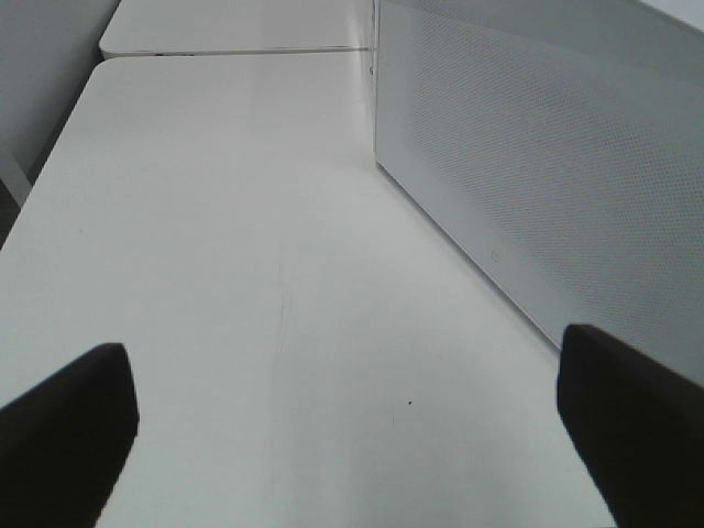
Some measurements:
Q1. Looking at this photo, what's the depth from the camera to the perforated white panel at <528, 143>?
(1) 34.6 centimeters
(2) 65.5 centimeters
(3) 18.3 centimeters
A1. (1) 34.6 centimeters

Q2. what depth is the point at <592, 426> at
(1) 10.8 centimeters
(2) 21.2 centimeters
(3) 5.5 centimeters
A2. (1) 10.8 centimeters

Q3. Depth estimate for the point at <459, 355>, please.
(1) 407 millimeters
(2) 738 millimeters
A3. (1) 407 millimeters

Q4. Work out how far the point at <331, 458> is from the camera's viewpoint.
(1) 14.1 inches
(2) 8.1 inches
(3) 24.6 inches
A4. (1) 14.1 inches

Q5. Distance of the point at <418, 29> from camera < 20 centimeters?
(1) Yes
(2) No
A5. (2) No

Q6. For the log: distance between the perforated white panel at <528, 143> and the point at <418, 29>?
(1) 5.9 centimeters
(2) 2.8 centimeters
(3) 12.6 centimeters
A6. (3) 12.6 centimeters

